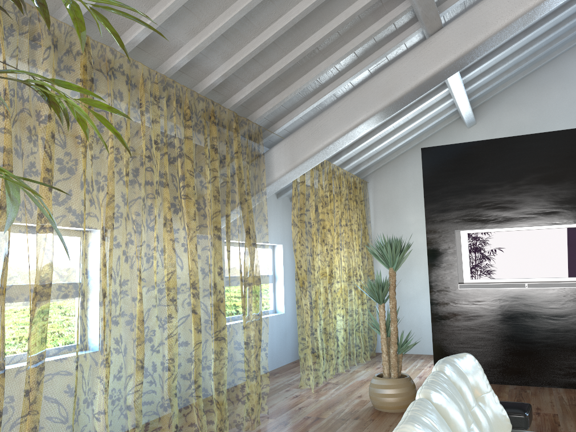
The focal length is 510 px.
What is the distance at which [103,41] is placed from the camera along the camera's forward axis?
3.09 meters

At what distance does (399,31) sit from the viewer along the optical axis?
4.52m

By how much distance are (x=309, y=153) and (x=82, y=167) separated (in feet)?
14.2

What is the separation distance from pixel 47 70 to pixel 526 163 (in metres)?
6.43

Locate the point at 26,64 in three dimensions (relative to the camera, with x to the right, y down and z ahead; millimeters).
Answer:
(-3718, -2150, 7181)

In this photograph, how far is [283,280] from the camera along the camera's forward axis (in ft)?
22.6

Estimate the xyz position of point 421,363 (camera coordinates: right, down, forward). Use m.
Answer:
(1.72, 1.91, 6.53)

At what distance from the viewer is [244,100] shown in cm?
428

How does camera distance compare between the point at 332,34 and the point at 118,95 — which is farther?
the point at 118,95

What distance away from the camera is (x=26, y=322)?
6879 millimetres

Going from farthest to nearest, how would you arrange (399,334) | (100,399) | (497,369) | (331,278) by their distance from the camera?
(331,278)
(399,334)
(100,399)
(497,369)

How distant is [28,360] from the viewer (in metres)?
10.3

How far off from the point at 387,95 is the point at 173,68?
1878 mm

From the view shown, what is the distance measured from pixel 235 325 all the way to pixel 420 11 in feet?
20.8

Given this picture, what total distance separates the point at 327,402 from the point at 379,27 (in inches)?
134

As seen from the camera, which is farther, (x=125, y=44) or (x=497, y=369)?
(x=497, y=369)

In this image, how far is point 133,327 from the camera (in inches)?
271

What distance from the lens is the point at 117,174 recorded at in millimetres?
7938

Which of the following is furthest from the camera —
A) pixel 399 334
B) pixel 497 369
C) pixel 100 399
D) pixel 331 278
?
pixel 331 278

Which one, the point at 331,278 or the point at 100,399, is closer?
the point at 100,399

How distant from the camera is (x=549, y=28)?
19.7 ft

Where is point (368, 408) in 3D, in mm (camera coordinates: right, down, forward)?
(722, 1717, 4509)

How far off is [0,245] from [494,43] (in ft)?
50.1
